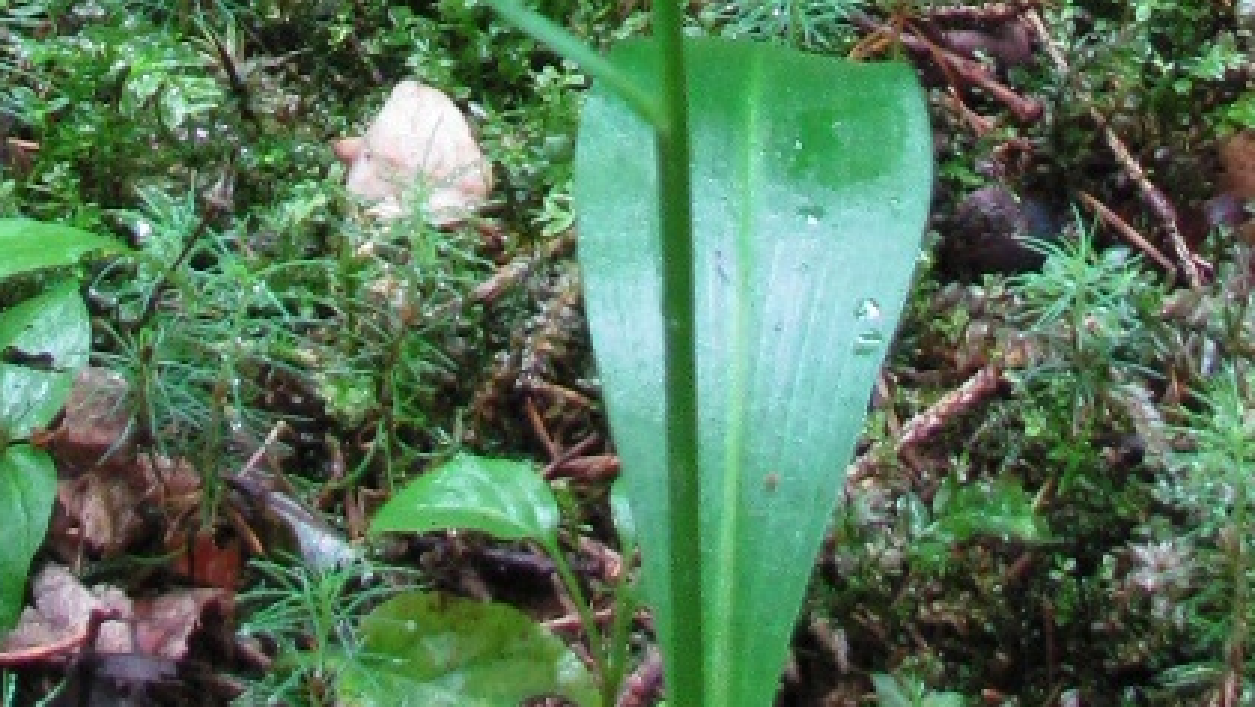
Judging from the image, how far is the point at column 1238, row 153 from the broad green leaf at column 767, row 398? I need it in cm. Format: JSON
=> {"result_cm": 15.0}
Need depth of the point at column 1238, row 153 from the camera. I need it in cm. Format: JSON
=> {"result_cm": 53.2}
How far does the fallen dry leaf at column 418, row 159 lie from the point of view of this shot? I need it in cm. Format: JSON
=> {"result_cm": 53.5}
What depth does the camera see the broad green leaf at column 767, row 398 at? I need it in cm. Format: JSON
=> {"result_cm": 42.1}
How far off is the point at column 1041, row 460 from whoever took this picture? I need it in cm. Format: JSON
=> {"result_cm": 48.6}
please estimate depth for the point at column 490, row 278
I need it in cm. Format: JSON
=> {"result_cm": 51.3}
